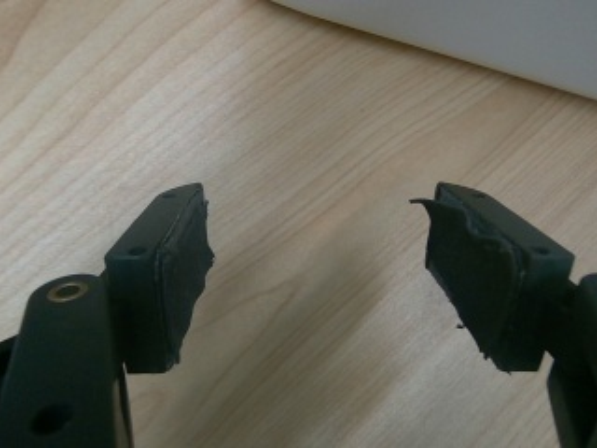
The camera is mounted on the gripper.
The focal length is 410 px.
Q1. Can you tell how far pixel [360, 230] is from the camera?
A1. I'd say 12.8 centimetres.

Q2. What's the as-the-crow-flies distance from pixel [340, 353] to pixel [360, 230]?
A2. Best guess: 3.8 centimetres.

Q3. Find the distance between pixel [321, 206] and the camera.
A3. 12.9 centimetres from the camera.

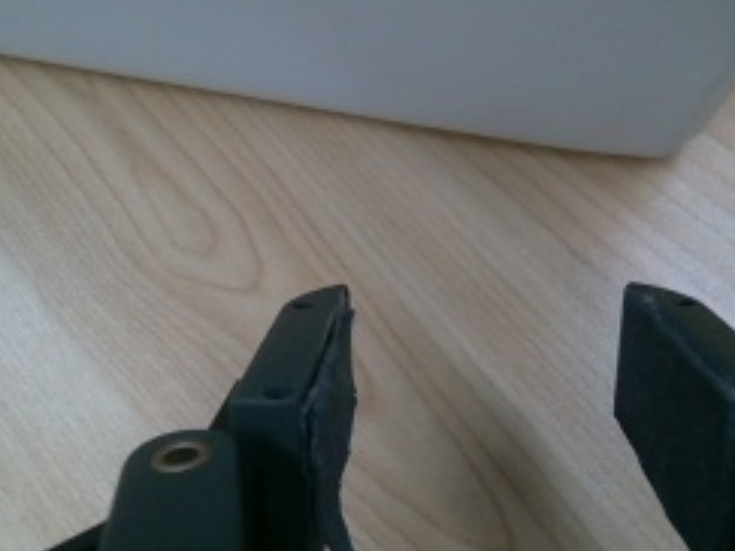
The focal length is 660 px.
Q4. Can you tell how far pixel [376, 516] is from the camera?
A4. I'd say 12.9 centimetres.

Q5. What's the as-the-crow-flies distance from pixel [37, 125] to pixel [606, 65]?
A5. Best guess: 13.3 centimetres.

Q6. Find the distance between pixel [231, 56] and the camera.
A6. 14.4 centimetres from the camera.

